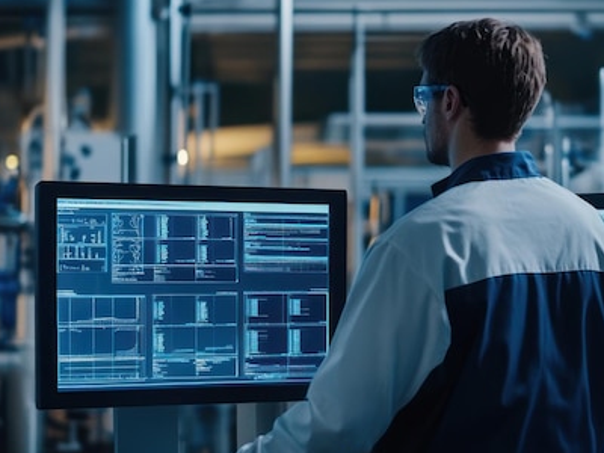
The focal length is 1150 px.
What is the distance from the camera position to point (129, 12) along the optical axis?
194 inches

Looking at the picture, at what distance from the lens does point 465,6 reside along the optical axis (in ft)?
21.4

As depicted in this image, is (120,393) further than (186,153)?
No

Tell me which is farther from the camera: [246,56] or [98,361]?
[246,56]

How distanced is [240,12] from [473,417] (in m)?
5.70

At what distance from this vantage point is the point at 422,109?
136 centimetres

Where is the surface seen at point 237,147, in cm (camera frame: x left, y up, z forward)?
(44, 54, 793)

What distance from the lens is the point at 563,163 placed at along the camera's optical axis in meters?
5.24

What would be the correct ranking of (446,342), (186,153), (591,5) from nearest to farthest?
(446,342) → (186,153) → (591,5)

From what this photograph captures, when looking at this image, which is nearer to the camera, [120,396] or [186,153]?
[120,396]

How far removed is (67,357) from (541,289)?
0.72 metres

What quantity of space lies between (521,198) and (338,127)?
614 centimetres

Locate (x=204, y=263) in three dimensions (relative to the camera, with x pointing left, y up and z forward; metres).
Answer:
(0.14, -0.05, 1.69)

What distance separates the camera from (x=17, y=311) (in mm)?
5945

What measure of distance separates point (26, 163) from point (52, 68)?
51 cm

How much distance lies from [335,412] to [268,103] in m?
7.04

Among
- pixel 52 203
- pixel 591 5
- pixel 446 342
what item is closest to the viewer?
pixel 446 342

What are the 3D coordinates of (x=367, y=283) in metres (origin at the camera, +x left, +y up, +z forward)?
(-0.07, -0.06, 1.17)

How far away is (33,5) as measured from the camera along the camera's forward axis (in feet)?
22.7

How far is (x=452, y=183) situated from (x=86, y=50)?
6.68 metres

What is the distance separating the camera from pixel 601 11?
6426mm

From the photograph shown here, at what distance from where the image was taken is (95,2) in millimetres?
6851

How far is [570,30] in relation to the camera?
6.88 m
